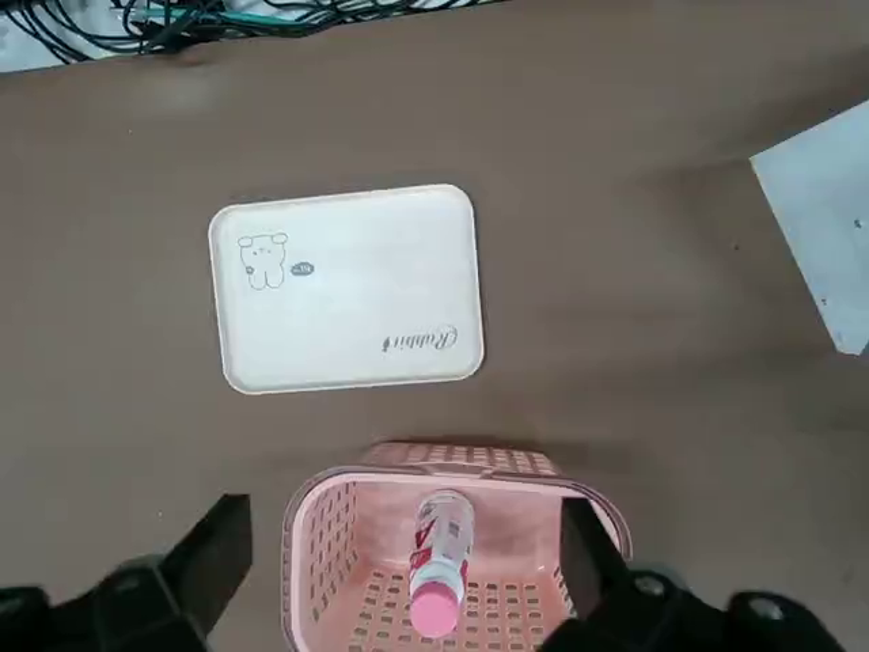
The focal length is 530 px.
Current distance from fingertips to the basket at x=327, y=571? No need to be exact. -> 44 cm
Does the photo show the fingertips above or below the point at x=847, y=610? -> above
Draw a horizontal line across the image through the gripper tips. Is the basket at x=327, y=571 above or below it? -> below
